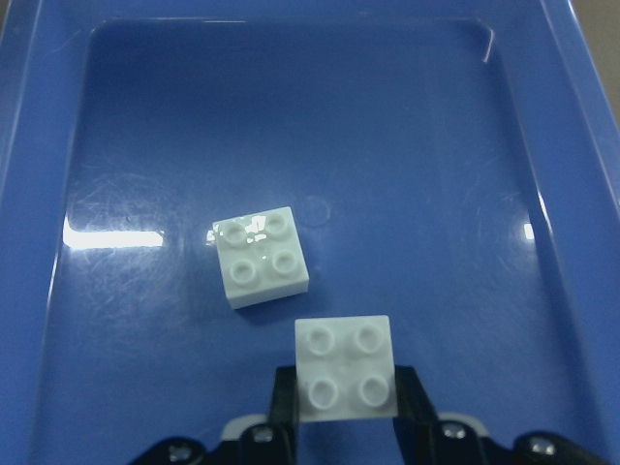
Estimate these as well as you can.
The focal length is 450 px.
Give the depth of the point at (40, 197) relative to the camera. 7.6 inches
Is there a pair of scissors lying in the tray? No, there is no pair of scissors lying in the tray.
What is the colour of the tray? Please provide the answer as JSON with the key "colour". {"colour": "blue"}
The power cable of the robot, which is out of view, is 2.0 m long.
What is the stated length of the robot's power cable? 2.0 m
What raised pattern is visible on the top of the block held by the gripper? The top of the held block has four round studs arranged in a two-by-two grid.
